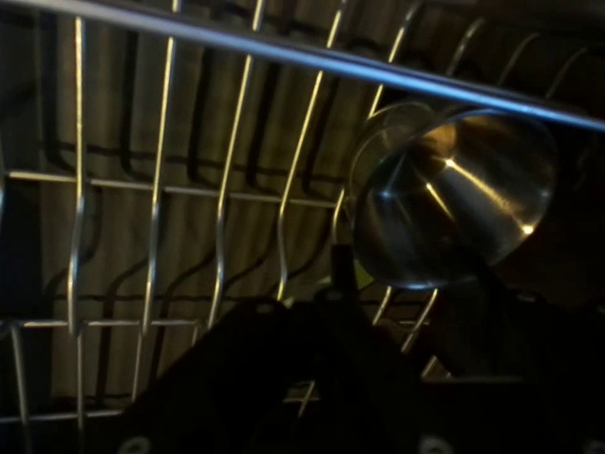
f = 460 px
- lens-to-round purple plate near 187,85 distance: not found
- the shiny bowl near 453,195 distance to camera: 21.8 cm
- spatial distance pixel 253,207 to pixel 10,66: 12.1 cm
